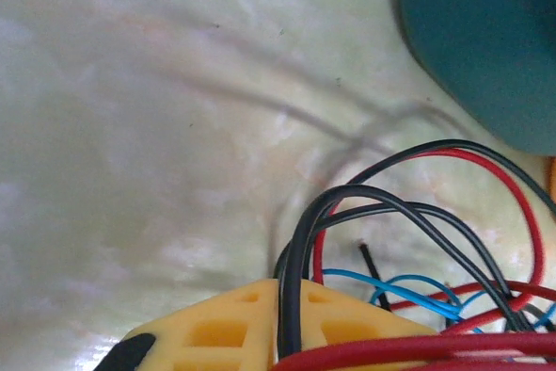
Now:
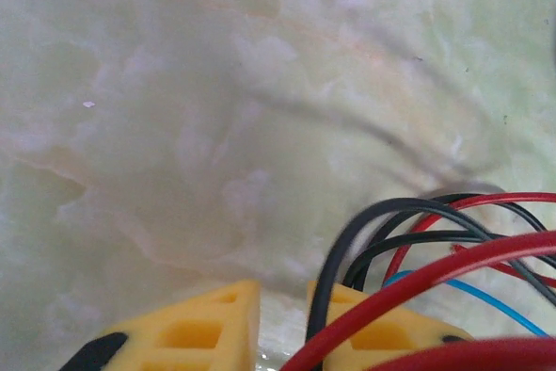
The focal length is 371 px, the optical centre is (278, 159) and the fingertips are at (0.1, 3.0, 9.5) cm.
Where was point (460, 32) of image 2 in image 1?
out of view
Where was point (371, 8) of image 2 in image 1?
out of view
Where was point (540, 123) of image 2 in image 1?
[381, 82]
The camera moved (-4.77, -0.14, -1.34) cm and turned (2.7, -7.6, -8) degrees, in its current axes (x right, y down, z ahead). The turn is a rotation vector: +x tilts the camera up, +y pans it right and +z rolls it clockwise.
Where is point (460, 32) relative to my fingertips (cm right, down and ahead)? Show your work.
In image 1: out of view, so can't triangulate
Depth ≈ 13.5 cm
Right of the camera = (x - centre x) · depth / focal length = (460 - 278) · 13.5 / 371 = 6.6 cm
Down from the camera = (y - centre y) · depth / focal length = (32 - 159) · 13.5 / 371 = -4.6 cm
From the fingertips = (right, down, depth) - fingertips = (6.6, -4.6, 13.5) - (0.1, 3.0, 9.5) = (6.5, -7.6, 4.0) cm
Between the fingers? no
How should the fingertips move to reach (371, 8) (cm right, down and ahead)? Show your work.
In image 1: out of view, so can't triangulate
Depth ≈ 11.9 cm
Right of the camera = (x - centre x) · depth / focal length = (371 - 278) · 11.9 / 371 = 3.0 cm
Down from the camera = (y - centre y) · depth / focal length = (8 - 159) · 11.9 / 371 = -4.8 cm
From the fingertips = (right, down, depth) - fingertips = (3.0, -4.8, 11.9) - (0.1, 3.0, 9.5) = (2.9, -7.8, 2.4) cm
Between the fingers? no
